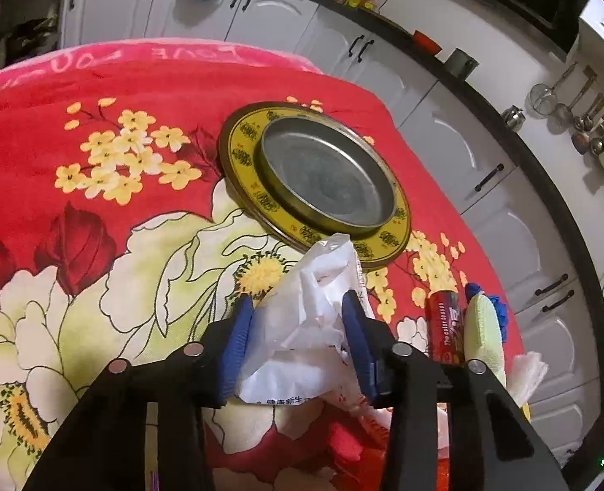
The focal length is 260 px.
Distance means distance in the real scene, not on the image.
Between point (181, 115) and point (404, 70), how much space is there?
93.2 cm

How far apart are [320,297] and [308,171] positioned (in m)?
0.15

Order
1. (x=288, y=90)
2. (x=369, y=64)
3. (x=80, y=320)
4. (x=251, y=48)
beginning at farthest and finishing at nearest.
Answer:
(x=369, y=64) > (x=251, y=48) > (x=288, y=90) > (x=80, y=320)

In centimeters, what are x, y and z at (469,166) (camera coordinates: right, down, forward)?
(53.9, -24.9, 68.1)

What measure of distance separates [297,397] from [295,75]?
15.43 inches

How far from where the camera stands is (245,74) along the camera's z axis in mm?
275

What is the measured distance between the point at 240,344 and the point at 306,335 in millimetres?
26

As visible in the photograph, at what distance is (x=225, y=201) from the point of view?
6.39 inches

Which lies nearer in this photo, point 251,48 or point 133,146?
point 133,146

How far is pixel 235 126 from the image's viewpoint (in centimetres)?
19.9

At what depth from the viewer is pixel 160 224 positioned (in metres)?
0.13

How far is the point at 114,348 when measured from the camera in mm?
90

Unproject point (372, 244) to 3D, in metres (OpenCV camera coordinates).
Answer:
(0.057, -0.001, 0.208)

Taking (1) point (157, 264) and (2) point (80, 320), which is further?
(1) point (157, 264)

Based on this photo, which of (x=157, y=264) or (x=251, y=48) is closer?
(x=157, y=264)

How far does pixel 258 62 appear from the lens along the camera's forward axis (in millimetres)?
345

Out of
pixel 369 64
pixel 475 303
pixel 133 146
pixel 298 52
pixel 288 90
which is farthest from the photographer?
pixel 298 52

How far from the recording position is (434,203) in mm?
314

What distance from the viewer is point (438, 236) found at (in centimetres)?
27.6

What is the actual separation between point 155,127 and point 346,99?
0.29 metres

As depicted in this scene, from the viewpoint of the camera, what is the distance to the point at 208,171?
16.8 centimetres

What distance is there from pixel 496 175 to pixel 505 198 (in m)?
0.07

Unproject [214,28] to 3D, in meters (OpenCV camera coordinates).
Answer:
(-0.408, -1.021, 0.853)
